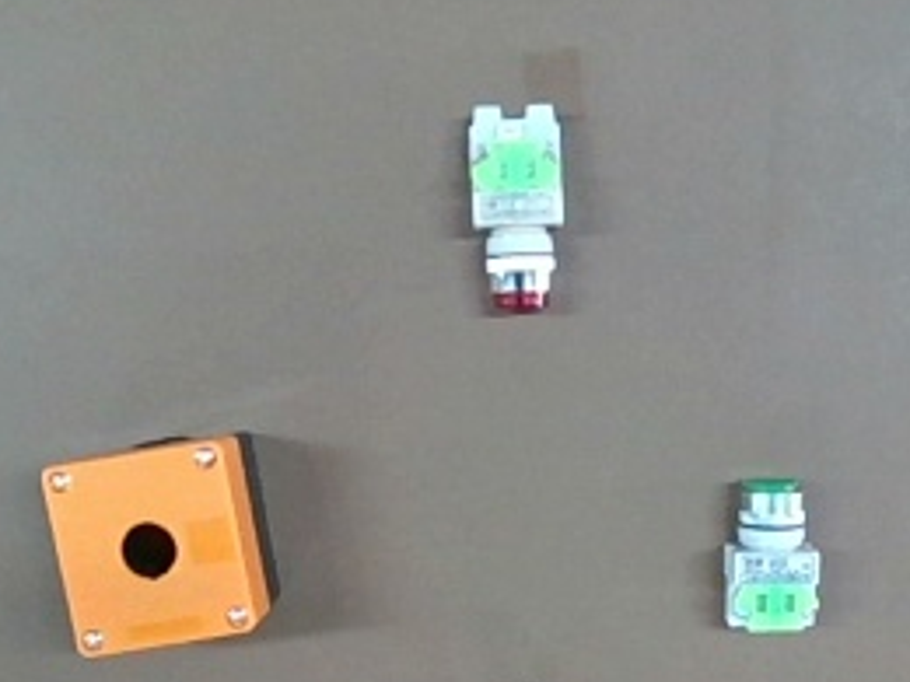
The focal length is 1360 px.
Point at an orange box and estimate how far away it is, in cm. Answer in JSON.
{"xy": [152, 522], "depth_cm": 53.2}
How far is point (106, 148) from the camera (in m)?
0.56
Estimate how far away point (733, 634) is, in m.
0.61
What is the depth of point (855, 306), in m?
0.59
